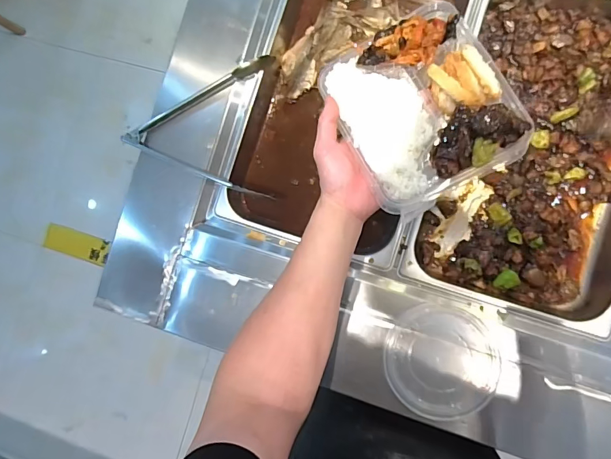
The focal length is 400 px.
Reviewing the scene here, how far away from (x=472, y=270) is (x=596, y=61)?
0.374 metres

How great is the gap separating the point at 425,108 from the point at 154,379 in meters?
1.393

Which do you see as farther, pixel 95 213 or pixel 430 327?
pixel 95 213

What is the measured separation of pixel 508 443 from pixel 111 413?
4.323 feet

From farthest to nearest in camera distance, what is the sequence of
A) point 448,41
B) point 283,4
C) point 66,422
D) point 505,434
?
point 66,422, point 283,4, point 505,434, point 448,41

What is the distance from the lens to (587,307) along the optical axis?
61.2 cm

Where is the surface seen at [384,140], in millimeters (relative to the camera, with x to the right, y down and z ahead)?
(90, -101, 461)

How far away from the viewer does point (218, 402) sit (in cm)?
35.7

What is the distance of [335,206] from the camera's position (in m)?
0.463

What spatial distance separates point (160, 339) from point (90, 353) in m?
0.244

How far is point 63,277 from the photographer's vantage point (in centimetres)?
151.1

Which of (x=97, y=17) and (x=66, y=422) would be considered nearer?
(x=66, y=422)

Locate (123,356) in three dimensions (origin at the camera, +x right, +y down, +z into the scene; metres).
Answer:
(-0.649, 0.450, 1.439)

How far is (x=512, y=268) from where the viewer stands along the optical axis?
638 mm

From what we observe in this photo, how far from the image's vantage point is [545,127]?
65.2 cm

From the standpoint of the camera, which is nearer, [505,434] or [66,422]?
[505,434]

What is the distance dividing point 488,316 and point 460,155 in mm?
298

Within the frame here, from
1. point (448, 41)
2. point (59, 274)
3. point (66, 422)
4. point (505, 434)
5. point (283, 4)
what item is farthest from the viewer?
point (59, 274)

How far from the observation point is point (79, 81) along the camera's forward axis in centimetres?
156.1

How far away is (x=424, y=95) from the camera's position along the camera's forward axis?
0.452 metres

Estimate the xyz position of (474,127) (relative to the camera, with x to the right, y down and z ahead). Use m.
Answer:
(0.175, -0.106, 0.418)

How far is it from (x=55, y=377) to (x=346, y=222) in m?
1.429

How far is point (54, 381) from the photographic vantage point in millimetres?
1405
